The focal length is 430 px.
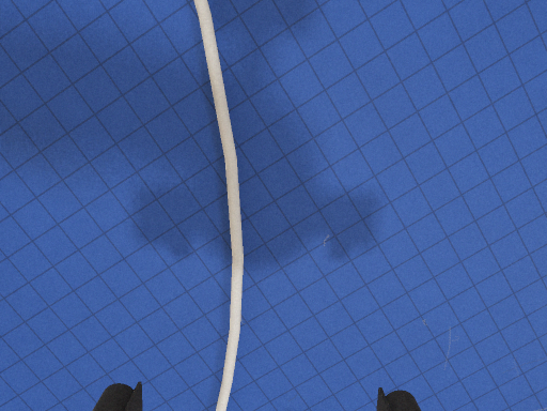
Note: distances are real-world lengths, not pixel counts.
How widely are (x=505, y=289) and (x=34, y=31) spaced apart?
267 mm

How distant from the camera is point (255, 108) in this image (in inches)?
7.97

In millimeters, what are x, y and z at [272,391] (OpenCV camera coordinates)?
(0, 105, 241)

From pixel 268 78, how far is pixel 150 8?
6.1 cm

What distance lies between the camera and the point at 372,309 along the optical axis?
0.757ft

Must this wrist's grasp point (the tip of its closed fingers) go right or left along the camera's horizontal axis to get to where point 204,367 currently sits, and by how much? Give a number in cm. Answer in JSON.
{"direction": "left", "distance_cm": 3.4}

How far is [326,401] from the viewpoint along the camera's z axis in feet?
0.801

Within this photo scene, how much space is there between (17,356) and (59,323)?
3.1 cm

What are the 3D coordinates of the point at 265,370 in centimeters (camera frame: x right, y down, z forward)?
(-0.4, 9.2, 23.8)

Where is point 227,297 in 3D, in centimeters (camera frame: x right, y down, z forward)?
(-2.5, 4.9, 22.6)

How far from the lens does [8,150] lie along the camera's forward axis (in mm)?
204

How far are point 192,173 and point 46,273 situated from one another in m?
0.093

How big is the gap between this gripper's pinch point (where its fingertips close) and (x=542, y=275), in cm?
18.5

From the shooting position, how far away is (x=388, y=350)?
0.237 meters

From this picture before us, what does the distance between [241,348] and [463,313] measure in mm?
123

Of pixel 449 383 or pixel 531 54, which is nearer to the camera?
pixel 531 54

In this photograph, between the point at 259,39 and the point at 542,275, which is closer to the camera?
the point at 259,39

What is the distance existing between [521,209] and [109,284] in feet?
0.712

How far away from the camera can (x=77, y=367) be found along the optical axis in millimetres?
233

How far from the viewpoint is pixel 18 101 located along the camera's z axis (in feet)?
0.650

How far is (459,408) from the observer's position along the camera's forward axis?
248 mm

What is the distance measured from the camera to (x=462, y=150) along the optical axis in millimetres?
211

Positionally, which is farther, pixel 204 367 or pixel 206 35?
pixel 204 367

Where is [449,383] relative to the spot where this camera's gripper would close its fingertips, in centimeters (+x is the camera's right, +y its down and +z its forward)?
(10.5, 4.4, 12.3)

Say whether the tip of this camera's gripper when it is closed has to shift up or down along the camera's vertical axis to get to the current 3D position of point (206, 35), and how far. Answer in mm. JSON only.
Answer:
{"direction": "up", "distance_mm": 133}
